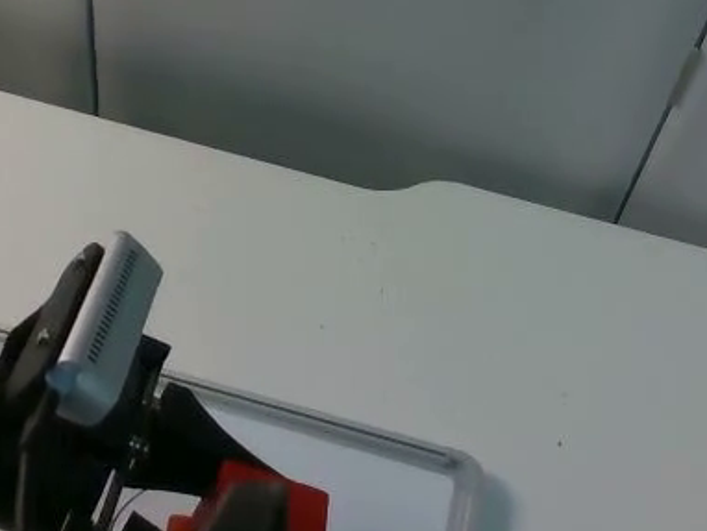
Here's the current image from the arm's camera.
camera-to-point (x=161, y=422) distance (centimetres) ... 46.7
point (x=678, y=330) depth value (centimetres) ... 73.7
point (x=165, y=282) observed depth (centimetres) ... 69.5
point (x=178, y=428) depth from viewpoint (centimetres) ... 47.3
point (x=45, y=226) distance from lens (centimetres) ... 70.9
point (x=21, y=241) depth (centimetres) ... 69.8
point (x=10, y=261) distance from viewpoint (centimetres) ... 68.7
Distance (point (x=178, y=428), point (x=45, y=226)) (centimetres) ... 28.1
